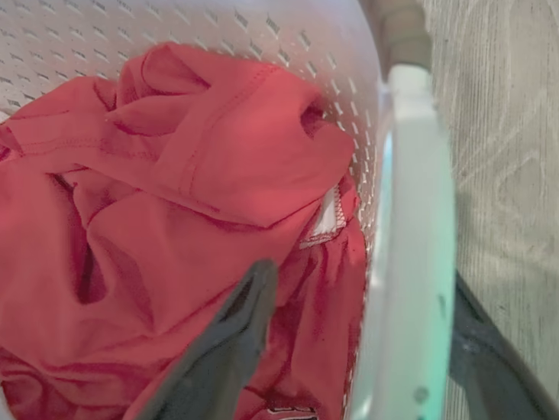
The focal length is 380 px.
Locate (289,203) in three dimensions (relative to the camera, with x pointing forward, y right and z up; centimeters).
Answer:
(14.7, 0.4, 0.3)

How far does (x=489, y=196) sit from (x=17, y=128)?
0.25 meters

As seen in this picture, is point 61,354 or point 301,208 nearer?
point 301,208

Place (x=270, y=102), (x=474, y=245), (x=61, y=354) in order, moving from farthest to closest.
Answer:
1. (x=474, y=245)
2. (x=61, y=354)
3. (x=270, y=102)

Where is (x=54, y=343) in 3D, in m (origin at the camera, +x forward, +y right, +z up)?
(0.186, -0.100, -0.060)

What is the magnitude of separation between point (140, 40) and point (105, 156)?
51mm

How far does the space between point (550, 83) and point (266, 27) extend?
18.4 centimetres

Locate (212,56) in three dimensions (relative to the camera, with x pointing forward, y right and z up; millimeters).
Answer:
(156, -26, 61)

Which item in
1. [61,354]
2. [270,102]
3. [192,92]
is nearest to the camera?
[270,102]

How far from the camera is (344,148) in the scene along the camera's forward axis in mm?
153

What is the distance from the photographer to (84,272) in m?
0.19

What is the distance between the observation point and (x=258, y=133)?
0.462 feet

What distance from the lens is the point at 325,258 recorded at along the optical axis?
0.18 meters

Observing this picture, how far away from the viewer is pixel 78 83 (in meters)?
0.20

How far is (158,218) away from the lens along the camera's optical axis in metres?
0.17

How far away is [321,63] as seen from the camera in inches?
5.26

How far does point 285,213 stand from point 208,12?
0.08 meters

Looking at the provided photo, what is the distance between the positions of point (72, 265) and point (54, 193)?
0.121 feet

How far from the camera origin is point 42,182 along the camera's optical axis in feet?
0.66

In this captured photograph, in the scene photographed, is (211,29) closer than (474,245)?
Yes

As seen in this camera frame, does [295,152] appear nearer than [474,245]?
Yes

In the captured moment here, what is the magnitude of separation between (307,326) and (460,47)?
0.20m

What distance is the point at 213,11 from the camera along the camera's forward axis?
14.3 cm
